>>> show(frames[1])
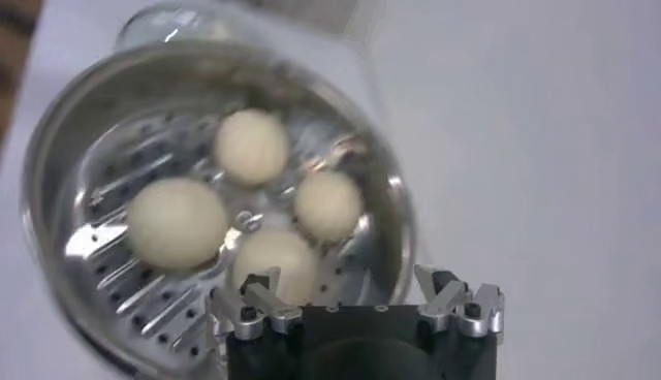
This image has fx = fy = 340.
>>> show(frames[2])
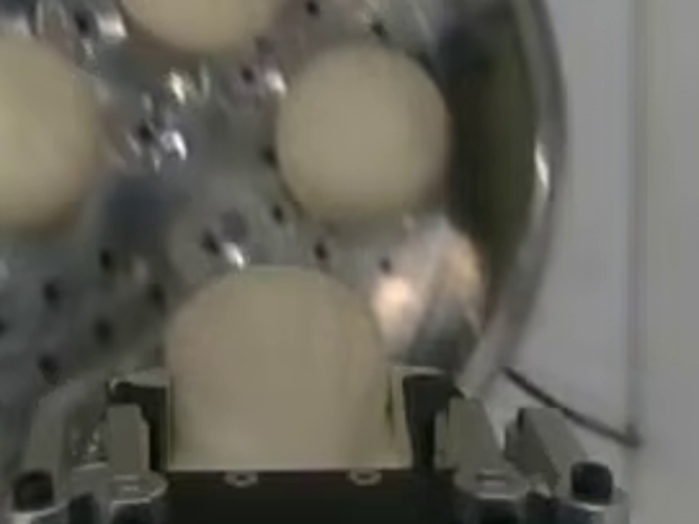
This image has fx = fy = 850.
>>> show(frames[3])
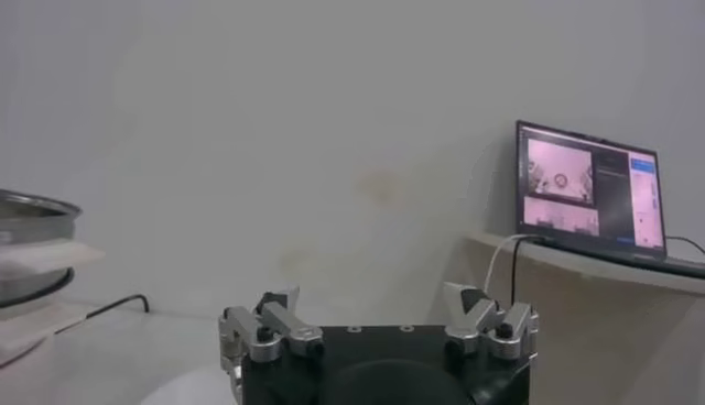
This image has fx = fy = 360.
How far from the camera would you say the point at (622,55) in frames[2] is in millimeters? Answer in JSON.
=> {"value_mm": 625}
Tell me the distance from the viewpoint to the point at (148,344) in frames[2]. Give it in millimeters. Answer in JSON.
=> {"value_mm": 334}
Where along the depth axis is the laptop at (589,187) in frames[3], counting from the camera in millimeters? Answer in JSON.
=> {"value_mm": 764}
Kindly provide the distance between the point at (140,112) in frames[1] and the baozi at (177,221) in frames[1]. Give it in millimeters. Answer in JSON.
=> {"value_mm": 142}
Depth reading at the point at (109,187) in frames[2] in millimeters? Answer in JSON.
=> {"value_mm": 332}
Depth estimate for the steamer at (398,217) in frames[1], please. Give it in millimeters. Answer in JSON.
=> {"value_mm": 330}
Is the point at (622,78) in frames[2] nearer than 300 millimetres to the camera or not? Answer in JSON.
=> {"value": false}
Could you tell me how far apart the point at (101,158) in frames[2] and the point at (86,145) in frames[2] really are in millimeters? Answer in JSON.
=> {"value_mm": 38}
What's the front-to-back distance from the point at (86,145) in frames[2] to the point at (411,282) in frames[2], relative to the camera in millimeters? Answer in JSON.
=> {"value_mm": 75}
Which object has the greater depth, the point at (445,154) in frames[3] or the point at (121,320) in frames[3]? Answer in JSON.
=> {"value": "point at (445,154) in frames[3]"}
